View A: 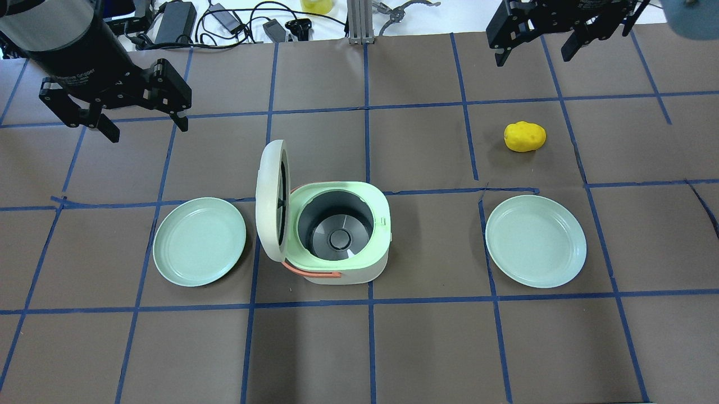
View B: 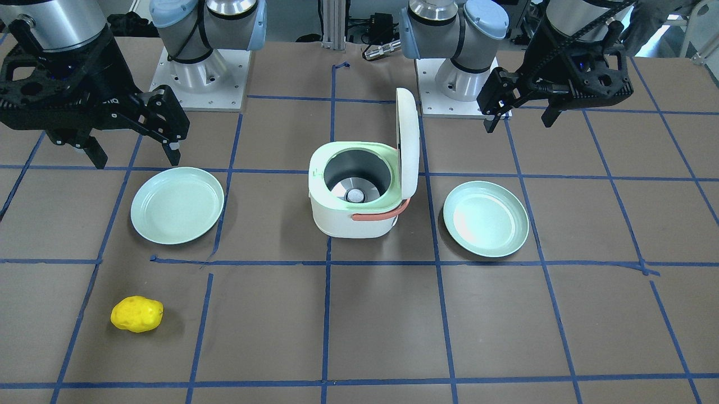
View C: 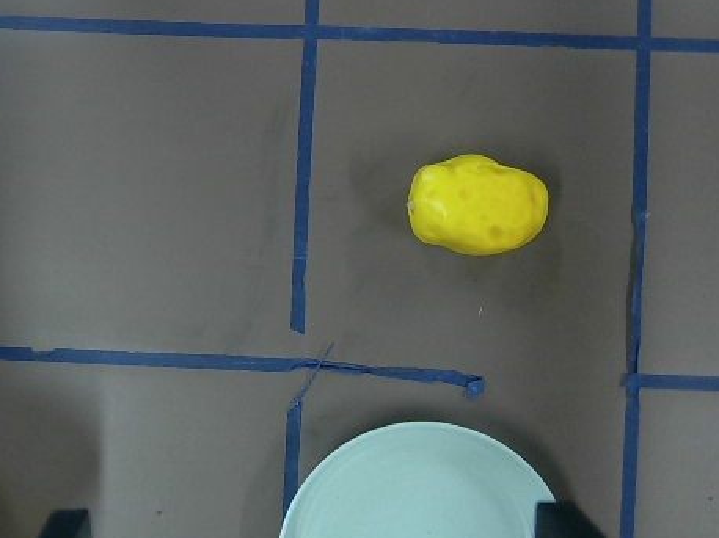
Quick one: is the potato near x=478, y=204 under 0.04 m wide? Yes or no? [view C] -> No.
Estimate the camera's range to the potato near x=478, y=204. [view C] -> 0.460 m.
